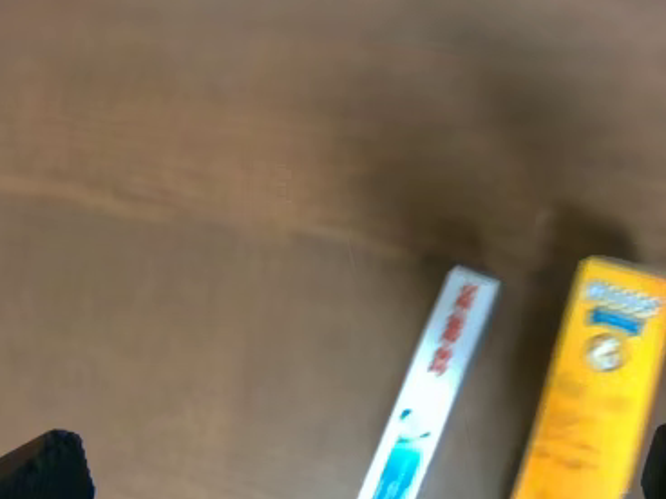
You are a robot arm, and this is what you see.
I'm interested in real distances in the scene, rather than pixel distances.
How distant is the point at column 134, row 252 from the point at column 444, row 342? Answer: 0.211 metres
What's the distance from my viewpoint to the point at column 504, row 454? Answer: 0.304 metres
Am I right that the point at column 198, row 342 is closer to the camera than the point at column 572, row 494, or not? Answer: no
